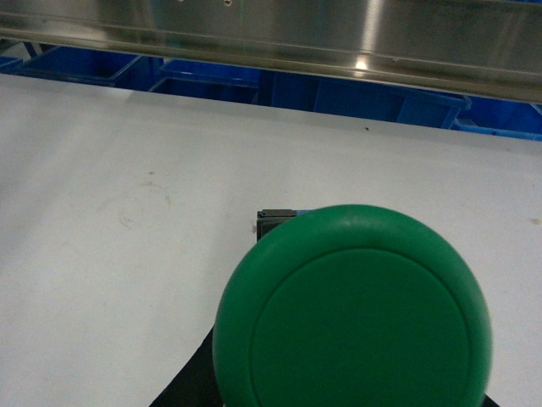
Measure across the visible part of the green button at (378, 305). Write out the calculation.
Physical size: about 5.6 cm
Opposite edges: (218, 305), (486, 305)
Size in the image = 486 - 218 = 268 px
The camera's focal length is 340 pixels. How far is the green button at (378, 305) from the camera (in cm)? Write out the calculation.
Distance = focal length * physical size / size in the image = 340 * 5.6 / 268 = 7.1 cm
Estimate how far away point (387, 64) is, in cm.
41.9
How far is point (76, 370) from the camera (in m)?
0.273
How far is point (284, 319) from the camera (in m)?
0.068
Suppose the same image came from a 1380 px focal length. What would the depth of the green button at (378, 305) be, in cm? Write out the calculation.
Distance = focal length * physical size / size in the image = 1380 * 5.6 / 268 = 28.8 cm
